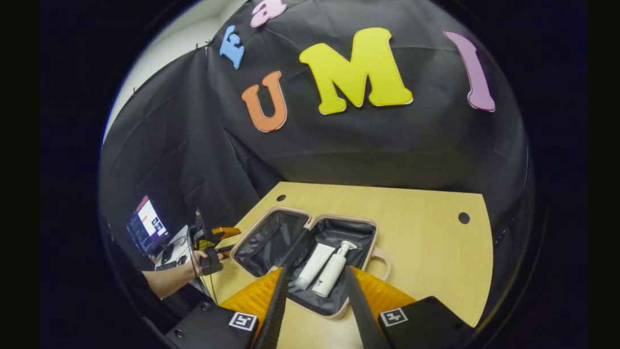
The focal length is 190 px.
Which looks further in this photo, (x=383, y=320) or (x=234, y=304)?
(x=234, y=304)

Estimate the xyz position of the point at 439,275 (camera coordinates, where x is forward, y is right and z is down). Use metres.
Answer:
(0.325, 0.337, 0.274)

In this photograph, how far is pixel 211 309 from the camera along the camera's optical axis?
62 mm

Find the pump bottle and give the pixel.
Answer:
[332, 270]

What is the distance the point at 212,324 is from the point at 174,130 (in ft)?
3.35

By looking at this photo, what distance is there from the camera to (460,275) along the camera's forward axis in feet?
0.96

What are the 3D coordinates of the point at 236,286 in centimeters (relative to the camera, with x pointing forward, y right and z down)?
(48.0, -24.9, 40.9)

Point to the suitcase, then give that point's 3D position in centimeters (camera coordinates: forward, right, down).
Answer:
(301, 259), at (51.3, -2.5, 28.8)

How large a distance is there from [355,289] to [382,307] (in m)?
0.03

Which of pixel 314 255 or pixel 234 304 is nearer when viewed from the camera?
pixel 234 304

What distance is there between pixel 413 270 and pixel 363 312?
432 millimetres

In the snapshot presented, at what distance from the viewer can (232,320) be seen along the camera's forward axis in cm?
5.7

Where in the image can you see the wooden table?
(428,232)

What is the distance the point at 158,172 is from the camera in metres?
0.81

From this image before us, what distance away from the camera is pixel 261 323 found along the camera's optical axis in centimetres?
6.2

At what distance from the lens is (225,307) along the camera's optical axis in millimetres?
73

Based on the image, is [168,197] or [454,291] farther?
[168,197]

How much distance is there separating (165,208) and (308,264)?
1005mm

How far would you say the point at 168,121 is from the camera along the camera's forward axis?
0.71 metres

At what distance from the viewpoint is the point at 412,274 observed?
0.36 meters
